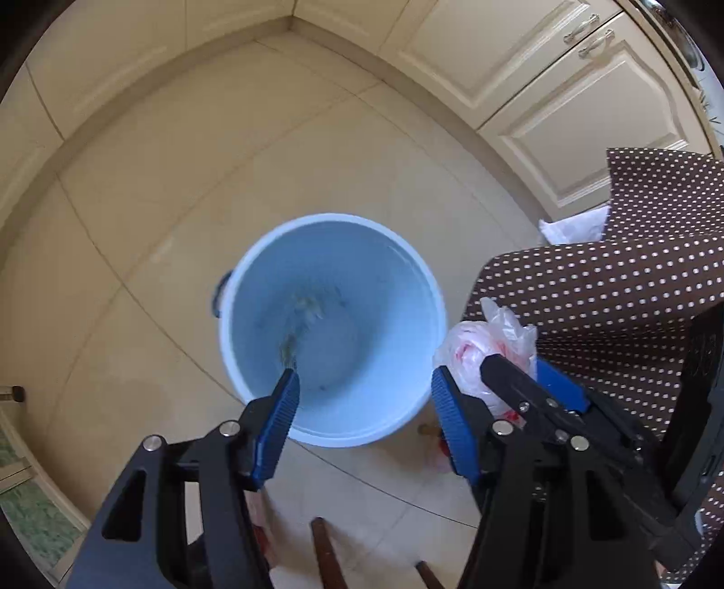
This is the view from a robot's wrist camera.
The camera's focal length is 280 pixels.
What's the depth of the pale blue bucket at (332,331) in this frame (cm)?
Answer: about 48.5 cm
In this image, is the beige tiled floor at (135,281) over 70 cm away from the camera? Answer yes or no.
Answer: no
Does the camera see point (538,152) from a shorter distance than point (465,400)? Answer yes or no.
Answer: no
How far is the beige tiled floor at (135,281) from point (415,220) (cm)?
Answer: about 62.7 cm
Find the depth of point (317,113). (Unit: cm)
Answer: about 59.9 cm
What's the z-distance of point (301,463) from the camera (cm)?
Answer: about 45.6 cm
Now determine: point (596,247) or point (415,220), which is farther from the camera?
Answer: point (415,220)
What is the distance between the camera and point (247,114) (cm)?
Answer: about 53.2 cm
